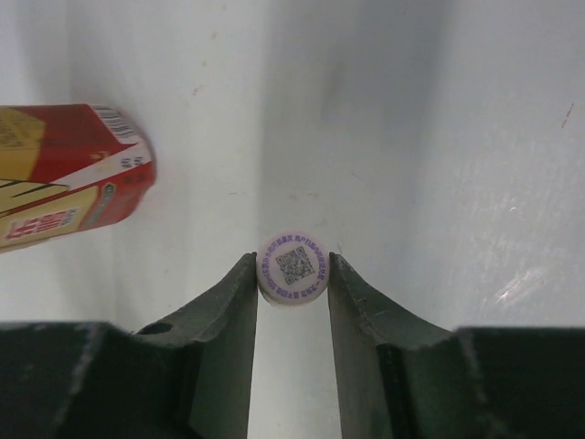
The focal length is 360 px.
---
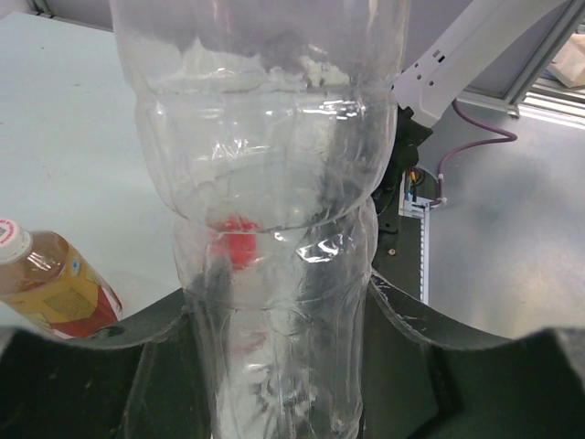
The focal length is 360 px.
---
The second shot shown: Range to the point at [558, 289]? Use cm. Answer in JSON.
{"result_cm": 49.4}
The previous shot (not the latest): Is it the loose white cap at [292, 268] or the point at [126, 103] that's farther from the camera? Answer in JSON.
{"result": "point at [126, 103]"}
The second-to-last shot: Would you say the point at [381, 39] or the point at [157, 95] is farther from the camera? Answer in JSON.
{"result": "point at [157, 95]"}
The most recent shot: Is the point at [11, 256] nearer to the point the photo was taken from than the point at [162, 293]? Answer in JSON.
{"result": true}
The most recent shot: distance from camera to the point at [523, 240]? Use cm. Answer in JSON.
{"result_cm": 53.4}
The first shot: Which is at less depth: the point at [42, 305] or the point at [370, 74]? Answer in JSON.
{"result": "point at [370, 74]"}
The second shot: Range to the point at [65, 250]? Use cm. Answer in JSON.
{"result_cm": 30.7}
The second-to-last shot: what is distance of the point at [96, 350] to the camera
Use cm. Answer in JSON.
{"result_cm": 3.6}
